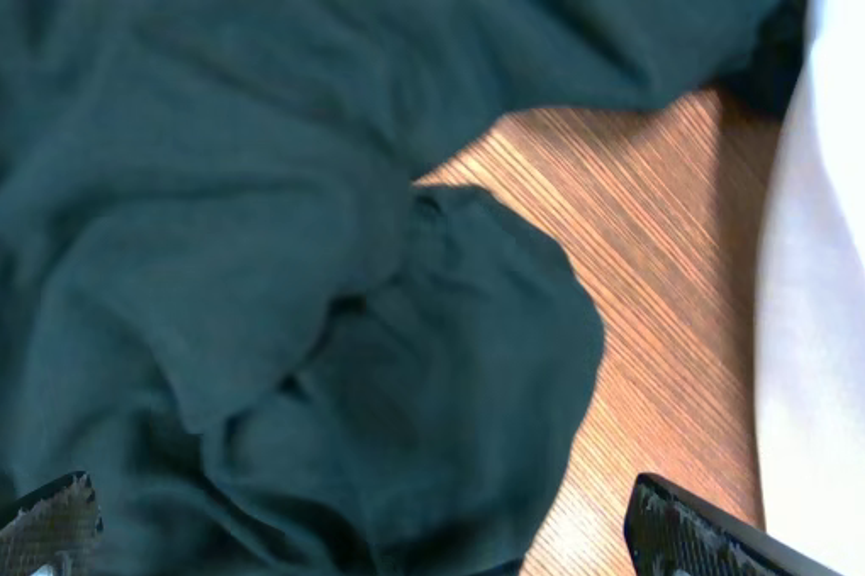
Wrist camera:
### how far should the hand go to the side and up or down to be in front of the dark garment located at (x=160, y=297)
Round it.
6 cm left / 1 cm up

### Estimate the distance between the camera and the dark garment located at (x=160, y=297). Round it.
15 cm

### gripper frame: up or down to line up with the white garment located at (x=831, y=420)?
down

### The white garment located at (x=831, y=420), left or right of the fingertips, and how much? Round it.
21 cm right

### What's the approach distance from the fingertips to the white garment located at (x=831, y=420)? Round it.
12 cm

